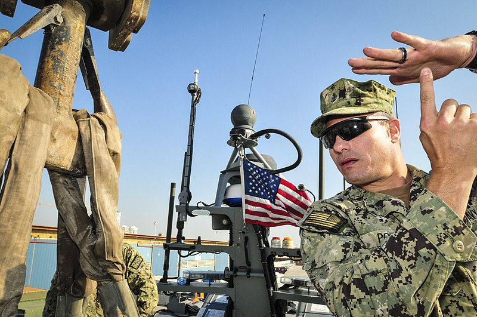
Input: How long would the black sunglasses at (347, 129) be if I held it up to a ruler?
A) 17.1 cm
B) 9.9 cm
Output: A)
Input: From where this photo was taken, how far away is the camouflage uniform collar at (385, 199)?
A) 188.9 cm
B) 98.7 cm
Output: B)
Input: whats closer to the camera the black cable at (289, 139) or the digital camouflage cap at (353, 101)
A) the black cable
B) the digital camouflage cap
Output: B)
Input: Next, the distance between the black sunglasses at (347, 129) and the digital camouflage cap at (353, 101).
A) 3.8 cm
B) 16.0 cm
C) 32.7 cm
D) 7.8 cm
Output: D)
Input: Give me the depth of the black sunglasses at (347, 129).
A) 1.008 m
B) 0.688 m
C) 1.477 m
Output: A)
